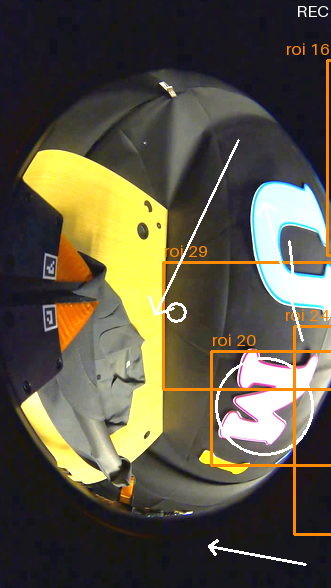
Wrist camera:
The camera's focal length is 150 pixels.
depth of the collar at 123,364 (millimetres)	361
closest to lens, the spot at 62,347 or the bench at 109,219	spot at 62,347
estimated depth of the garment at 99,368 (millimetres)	291
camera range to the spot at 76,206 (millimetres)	212
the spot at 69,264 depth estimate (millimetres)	90
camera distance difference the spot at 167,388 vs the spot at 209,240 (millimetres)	133
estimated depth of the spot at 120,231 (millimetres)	332
